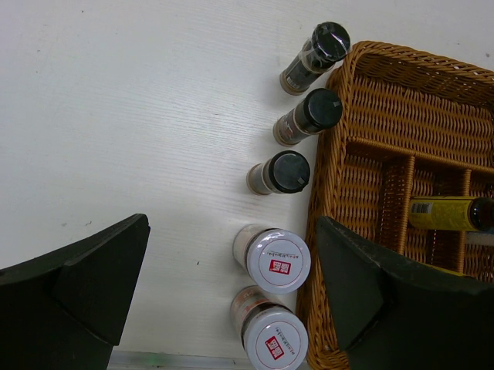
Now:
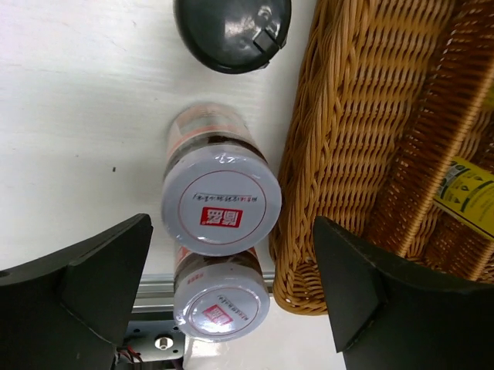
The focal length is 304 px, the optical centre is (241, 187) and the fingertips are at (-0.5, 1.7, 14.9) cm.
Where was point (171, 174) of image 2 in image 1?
[252, 246]
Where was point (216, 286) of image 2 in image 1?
[275, 319]
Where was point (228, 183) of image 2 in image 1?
[283, 246]
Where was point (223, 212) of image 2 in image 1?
[281, 263]
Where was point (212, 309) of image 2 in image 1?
[271, 340]
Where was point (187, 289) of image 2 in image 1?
[256, 322]
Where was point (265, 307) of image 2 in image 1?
[305, 344]
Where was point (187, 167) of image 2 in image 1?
[261, 240]
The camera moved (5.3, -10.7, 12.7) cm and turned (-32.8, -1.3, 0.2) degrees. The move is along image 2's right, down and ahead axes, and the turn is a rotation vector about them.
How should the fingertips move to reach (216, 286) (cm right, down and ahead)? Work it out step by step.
In image 1: (275, 319)
Lens distortion: small
Without the rotation = (275, 319) rotated by (32.8, 1.3, -0.2) degrees = (280, 137)
Shift in y = 137 - 286 = -149 px
Pixels from centre = 137 - 187 = -50 px
Depth = (focal length * move down - pixels from centre * move ahead) / shift = (304 * (-10.7) - (-50) * 12.7) / (-149) = (-3252.8 - (-635)) / (-149) = -2617.8 / (-149) = 17.6 cm
Right of the camera = (x - centre x) * depth / focal length = (216 - 241) * 17.6 / 304 = -1.4 cm
Down from the camera = (y - centre y) * depth / focal length = (286 - 187) * 17.6 / 304 = 5.7 cm
From the fingertips = (right, down, depth) - fingertips = (-1.4, 5.7, 17.6) - (-0.5, 1.7, 14.9) = (-0.9, 4.0, 2.7) cm
Is that point where the fingertips would close? no
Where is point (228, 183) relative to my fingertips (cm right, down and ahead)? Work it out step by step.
In image 1: (283, 246)
Lens distortion: small
Without the rotation = (283, 246) rotated by (32.8, 1.3, -0.2) degrees = (293, 65)
Shift in y = 65 - 183 = -118 px
Pixels from centre = 65 - 187 = -122 px
Depth = (focal length * move down - pixels from centre * move ahead) / shift = (304 * (-10.7) - (-122) * 12.7) / (-118) = (-3252.8 - (-1549.4)) / (-118) = -1703.4 / (-118) = 14.4 cm
Right of the camera = (x - centre x) * depth / focal length = (228 - 241) * 14.4 / 304 = -0.6 cm
Down from the camera = (y - centre y) * depth / focal length = (183 - 187) * 14.4 / 304 = -0.2 cm
From the fingertips = (right, down, depth) - fingertips = (-0.6, -0.2, 14.4) - (-0.5, 1.7, 14.9) = (-0.1, -1.9, -0.5) cm
Is that point where the fingertips would close? maybe
